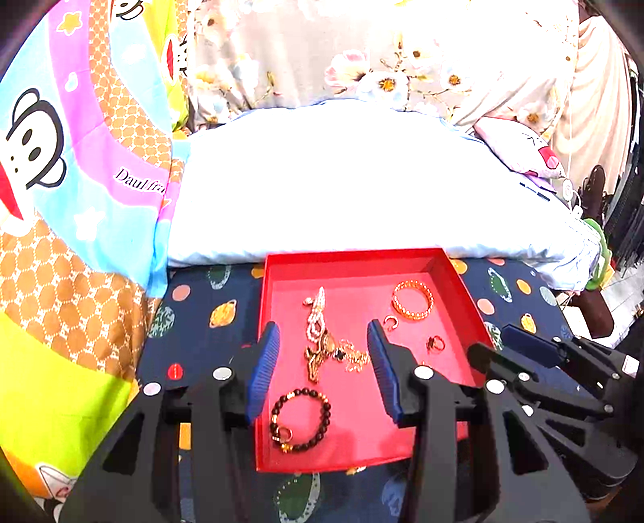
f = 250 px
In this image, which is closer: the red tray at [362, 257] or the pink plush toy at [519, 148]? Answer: Going with the red tray.
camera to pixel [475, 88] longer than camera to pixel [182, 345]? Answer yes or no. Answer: Yes
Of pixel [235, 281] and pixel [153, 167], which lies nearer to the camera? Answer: It looks like pixel [235, 281] is nearer.
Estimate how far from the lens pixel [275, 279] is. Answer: The depth is 13 inches.
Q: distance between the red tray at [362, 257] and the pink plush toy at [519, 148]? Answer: About 36 inches.
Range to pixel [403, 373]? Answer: Approximately 3 inches.
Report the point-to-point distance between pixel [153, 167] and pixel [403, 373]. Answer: Somewhere around 21 inches.
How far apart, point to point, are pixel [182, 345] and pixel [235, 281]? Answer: approx 5 inches
